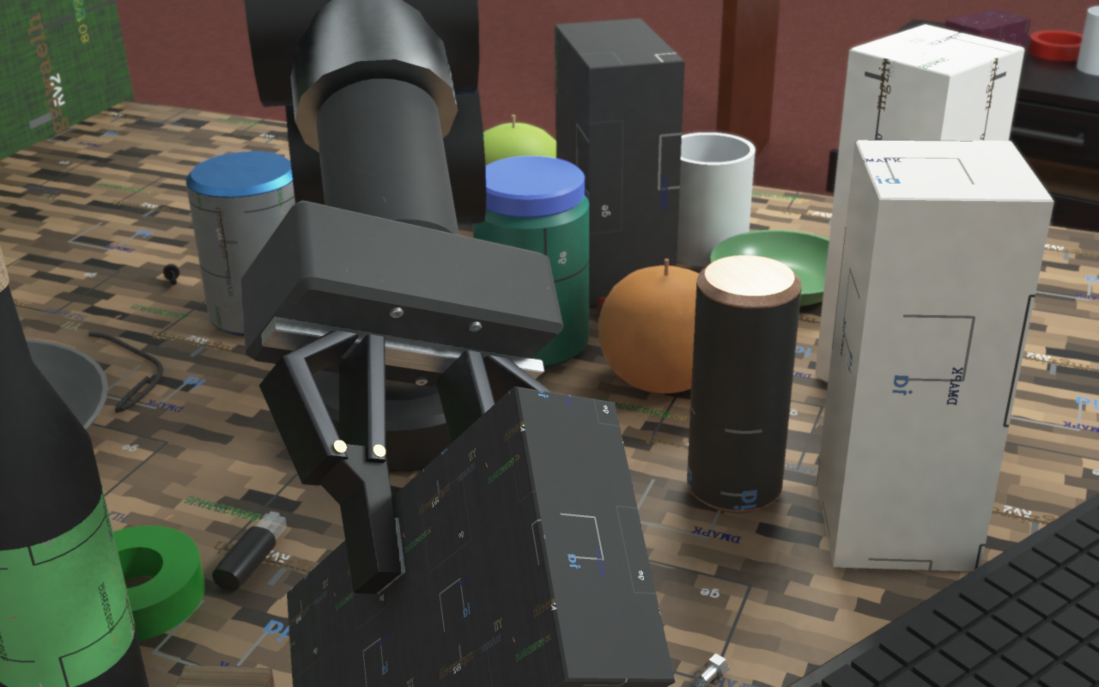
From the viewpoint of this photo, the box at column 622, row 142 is eighty-four centimetres away.
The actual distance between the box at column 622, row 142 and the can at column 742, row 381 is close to twenty-five centimetres.
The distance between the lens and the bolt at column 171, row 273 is ninety-three centimetres.
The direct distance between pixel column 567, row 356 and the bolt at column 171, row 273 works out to thirty-two centimetres.
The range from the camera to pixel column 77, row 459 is forty-nine centimetres.
